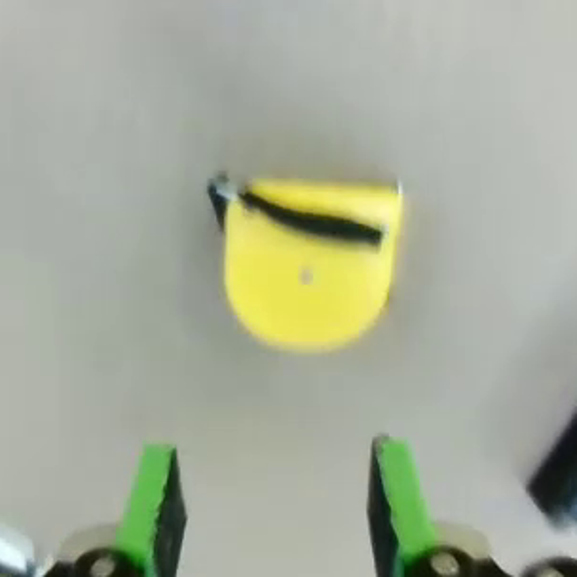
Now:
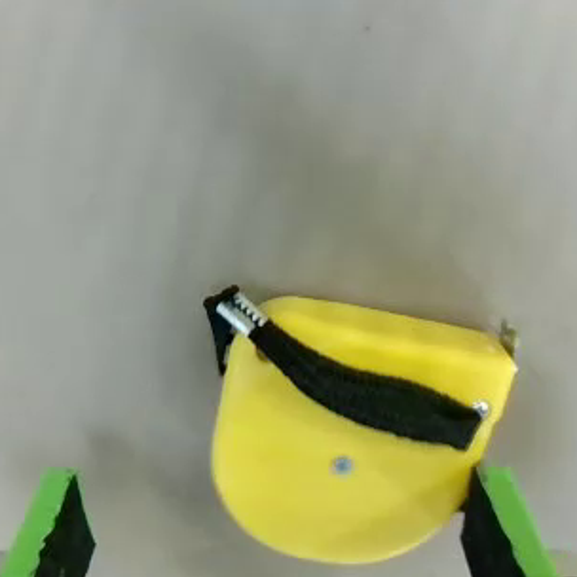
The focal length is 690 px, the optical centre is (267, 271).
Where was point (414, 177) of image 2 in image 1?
[321, 93]
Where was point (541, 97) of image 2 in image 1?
[392, 33]
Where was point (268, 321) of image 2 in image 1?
[247, 192]
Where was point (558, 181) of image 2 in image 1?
[412, 82]
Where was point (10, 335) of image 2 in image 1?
[79, 234]
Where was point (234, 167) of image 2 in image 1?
[211, 103]
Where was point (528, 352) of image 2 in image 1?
[414, 193]
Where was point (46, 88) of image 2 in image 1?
[89, 72]
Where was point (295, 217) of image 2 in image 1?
[252, 128]
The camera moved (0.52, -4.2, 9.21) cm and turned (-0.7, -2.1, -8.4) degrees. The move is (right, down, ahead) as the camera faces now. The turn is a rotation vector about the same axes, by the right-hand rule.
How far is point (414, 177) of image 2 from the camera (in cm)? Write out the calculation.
Match in image 1: (321, 93)
Lens distortion: small
Without the rotation = (321, 93) rotated by (0.7, 2.1, 8.4) degrees = (373, 95)
Disparity in y = 95 - 177 = -82 px
Pixels from centre = 95 - 271 = -176 px
Depth = (focal length * move down - pixels from centre * move ahead) / disparity = (690 * (-4.2) - (-176) * 9.21) / (-82) = (-2898 - (-1620.96)) / (-82) = -1277.04 / (-82) = 15.6 cm
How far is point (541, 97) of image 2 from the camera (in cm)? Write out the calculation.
Match in image 1: (392, 33)
Lens distortion: too large to triangulate
Depth ≈ 14.1 cm
